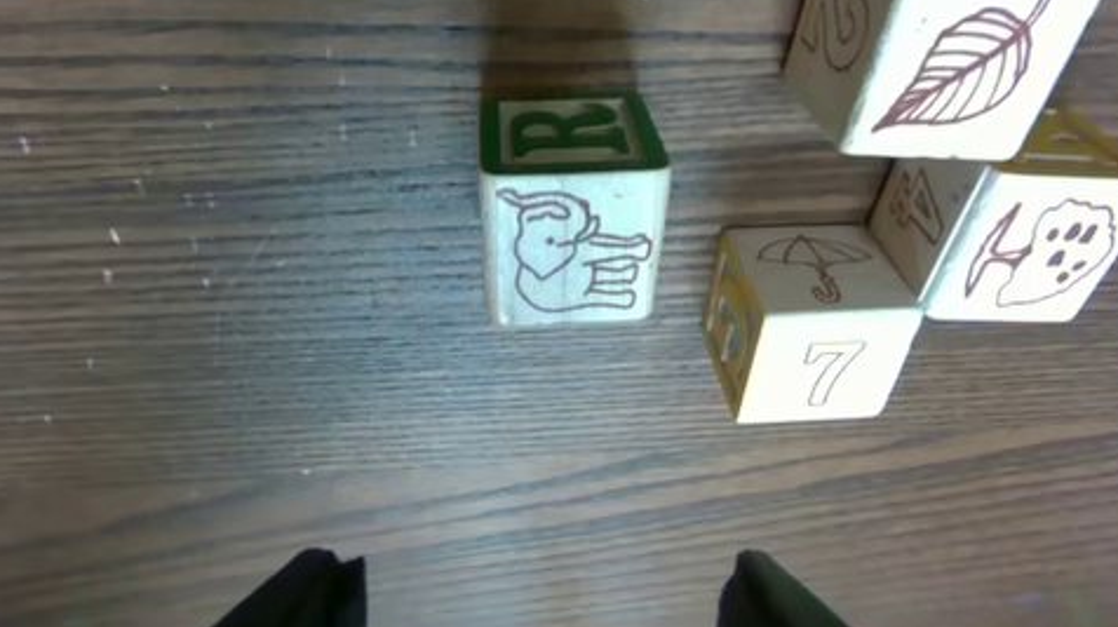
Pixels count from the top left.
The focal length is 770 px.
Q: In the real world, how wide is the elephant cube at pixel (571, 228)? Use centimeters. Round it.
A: about 3 centimeters
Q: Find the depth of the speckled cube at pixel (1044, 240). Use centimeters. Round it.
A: about 13 centimeters
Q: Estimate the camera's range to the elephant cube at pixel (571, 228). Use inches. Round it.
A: about 5 inches
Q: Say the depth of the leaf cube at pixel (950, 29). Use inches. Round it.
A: about 4 inches
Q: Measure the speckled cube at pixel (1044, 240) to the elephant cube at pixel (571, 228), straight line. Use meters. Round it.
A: about 0.08 meters
